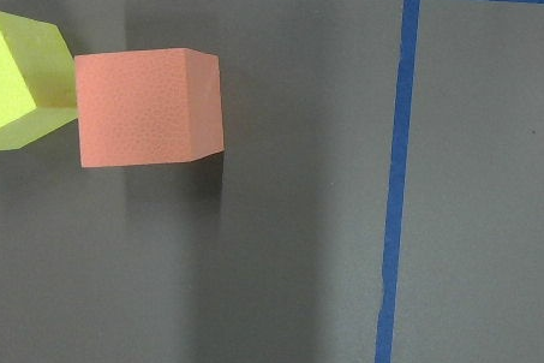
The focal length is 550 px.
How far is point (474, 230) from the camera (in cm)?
34.7
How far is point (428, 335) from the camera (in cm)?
35.2
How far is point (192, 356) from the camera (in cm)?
36.1
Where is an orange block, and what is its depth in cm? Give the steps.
Position in the image: (148, 107)
Opposite edges: (77, 112), (221, 102)
Apparent span = sqrt((221 - 77)**2 + (112 - 102)**2) = 144 px
Real span ~ 8.1 cm
Depth = focal length * real span / apparent span = 550 * 8.1 / 144 = 30.9 cm
